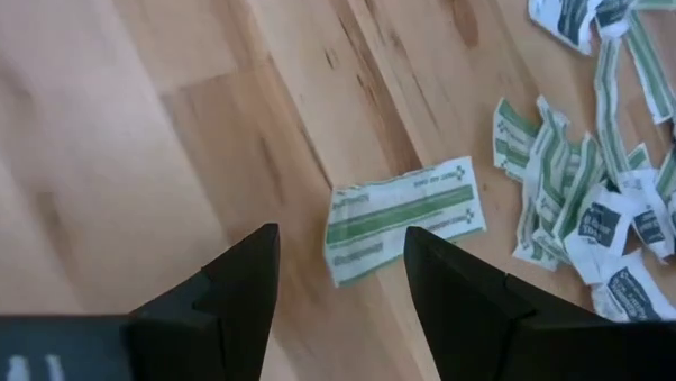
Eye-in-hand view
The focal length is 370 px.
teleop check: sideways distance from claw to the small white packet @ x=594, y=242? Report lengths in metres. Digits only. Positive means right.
+0.135
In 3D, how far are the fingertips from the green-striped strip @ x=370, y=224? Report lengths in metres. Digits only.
0.034
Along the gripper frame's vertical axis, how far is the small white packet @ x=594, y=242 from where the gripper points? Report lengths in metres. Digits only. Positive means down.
+0.039
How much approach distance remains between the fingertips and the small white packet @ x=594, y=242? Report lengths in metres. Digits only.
0.072
